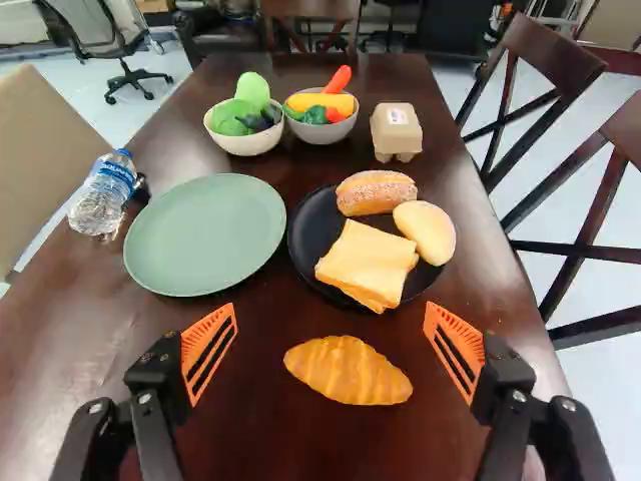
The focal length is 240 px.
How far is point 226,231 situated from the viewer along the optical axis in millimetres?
394

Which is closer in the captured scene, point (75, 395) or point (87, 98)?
point (75, 395)

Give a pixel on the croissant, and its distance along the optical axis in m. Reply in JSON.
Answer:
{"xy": [349, 371], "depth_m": 0.248}

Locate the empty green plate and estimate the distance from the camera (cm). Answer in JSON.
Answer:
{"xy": [206, 236], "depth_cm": 38.9}

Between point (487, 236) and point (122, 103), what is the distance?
2.995 metres

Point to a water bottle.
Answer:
(103, 196)

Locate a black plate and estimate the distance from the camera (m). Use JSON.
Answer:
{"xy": [302, 263], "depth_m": 0.358}

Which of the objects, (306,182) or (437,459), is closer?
(437,459)

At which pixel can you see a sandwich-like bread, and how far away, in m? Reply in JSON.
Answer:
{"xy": [366, 263], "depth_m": 0.317}

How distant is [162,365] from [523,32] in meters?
1.070

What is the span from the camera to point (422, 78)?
737 mm

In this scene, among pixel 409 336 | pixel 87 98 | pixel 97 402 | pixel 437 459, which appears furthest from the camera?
pixel 87 98

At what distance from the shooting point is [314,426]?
25.8 centimetres

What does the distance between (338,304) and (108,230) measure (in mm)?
407

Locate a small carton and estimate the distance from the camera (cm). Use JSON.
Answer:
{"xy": [396, 129], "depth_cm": 46.4}

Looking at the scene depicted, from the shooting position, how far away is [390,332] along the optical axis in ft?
1.029

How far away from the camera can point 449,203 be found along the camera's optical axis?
440 mm

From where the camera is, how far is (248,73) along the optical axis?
19.07 inches

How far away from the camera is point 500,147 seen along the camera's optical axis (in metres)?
1.678

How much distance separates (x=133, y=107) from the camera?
203.3 centimetres

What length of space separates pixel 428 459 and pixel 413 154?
1.616 feet

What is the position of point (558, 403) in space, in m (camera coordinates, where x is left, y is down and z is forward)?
(-0.098, 0.065, 0.100)

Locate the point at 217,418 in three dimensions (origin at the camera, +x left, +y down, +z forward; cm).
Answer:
(12.5, 18.5, 26.3)
